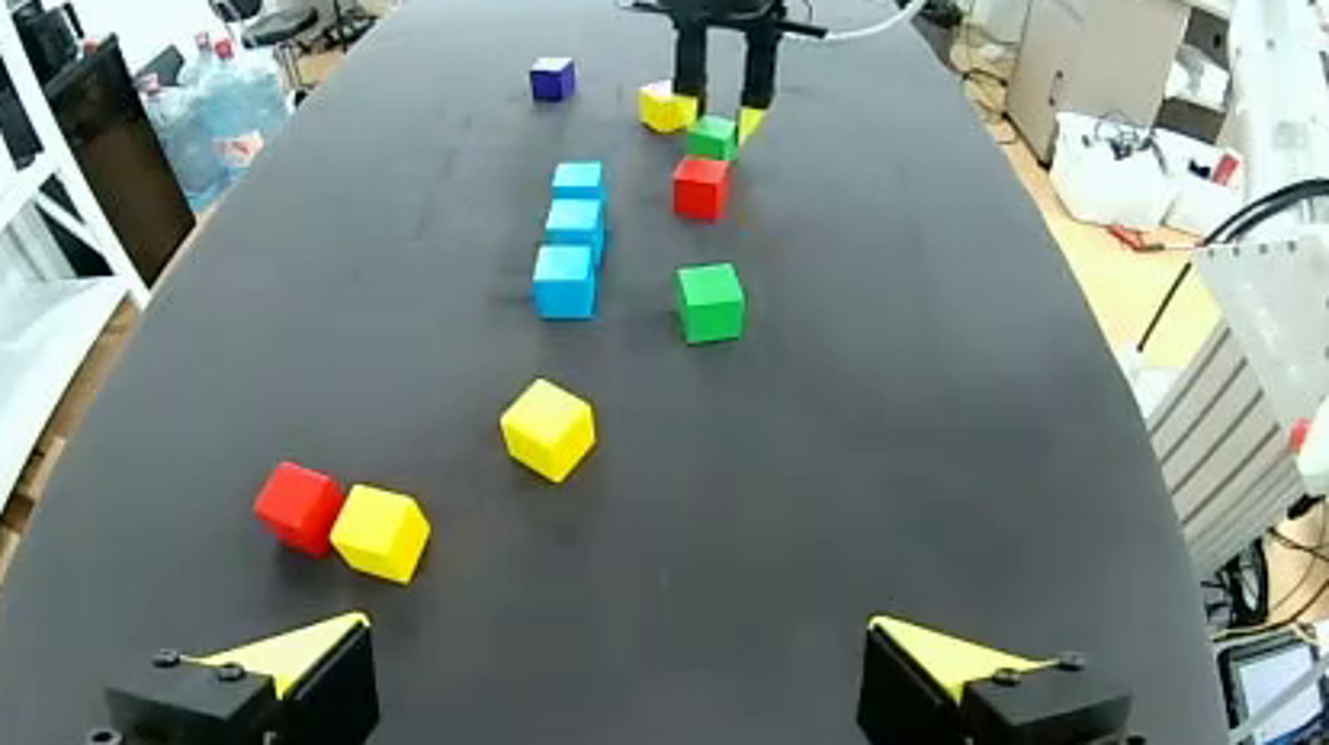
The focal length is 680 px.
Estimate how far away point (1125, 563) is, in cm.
25.8
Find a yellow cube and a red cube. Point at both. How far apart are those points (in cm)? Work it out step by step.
Yellow cube: at (544, 428), depth: about 30.5 cm
Red cube: at (296, 502), depth: about 28.3 cm
Offset across the image: about 11.9 cm
Depth offset = 30.5 - 28.3 = 2.2 cm
Distance = sqrt(offset across the image^2 + depth offset^2) = sqrt(11.9^2 + 2.2^2) = 12.1 cm
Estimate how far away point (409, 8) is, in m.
0.817
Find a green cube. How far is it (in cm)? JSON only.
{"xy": [707, 287], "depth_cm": 35.9}
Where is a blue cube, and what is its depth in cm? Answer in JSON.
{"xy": [566, 284], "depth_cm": 37.0}
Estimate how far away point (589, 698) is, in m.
0.248
